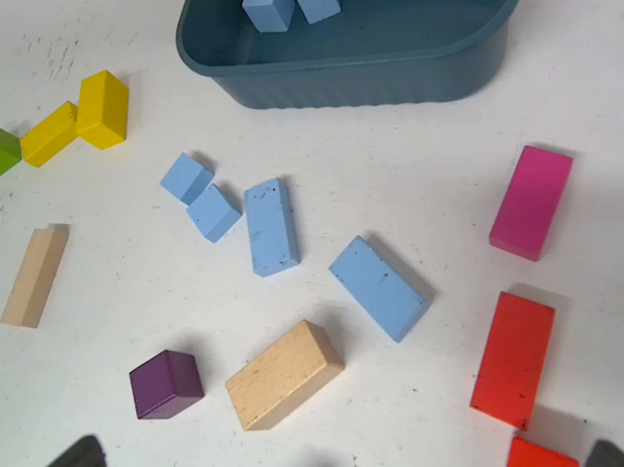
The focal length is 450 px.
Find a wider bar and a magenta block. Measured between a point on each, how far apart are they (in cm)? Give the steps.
Wider bar: pixel (377, 289), depth ≈ 27.5 cm
Magenta block: pixel (529, 202), depth ≈ 26.6 cm
Gap across the image ≈ 10.1 cm
Depth gap = 27.5 - 26.6 = 0.9 cm
Total distance = √(gap across the image² + depth gap²) = √(10.1² + 0.9²) = 10.1 cm
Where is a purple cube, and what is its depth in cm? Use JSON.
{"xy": [164, 384], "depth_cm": 27.8}
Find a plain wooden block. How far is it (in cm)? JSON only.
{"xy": [284, 373], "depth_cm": 25.7}
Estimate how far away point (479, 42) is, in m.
0.263
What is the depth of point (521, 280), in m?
0.265
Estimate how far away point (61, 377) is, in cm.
34.1
